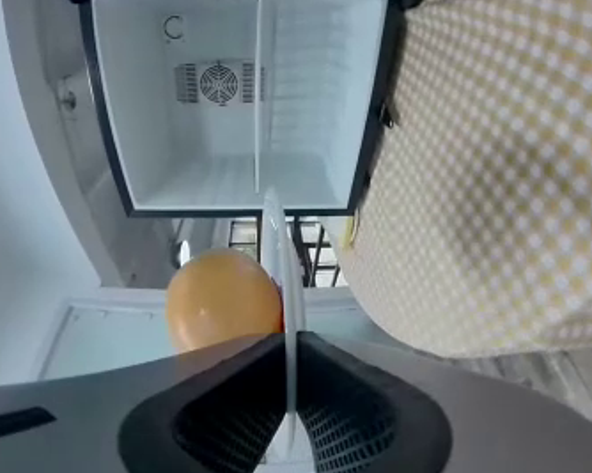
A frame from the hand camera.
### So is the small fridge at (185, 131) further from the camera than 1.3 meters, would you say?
no

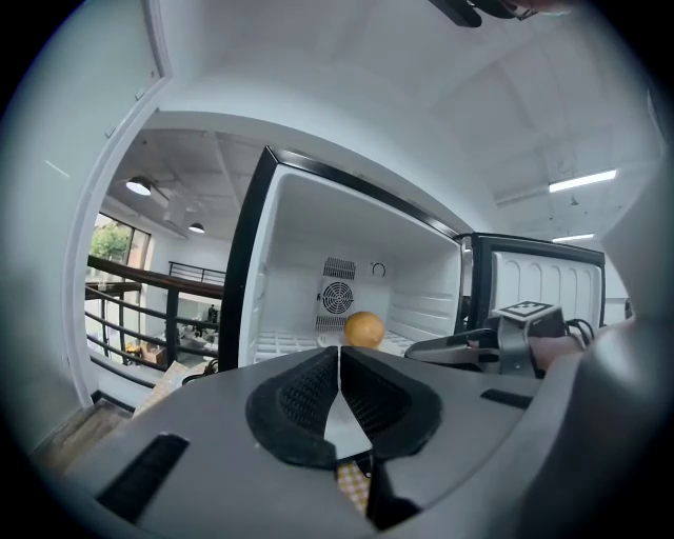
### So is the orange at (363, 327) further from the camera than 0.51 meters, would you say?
no

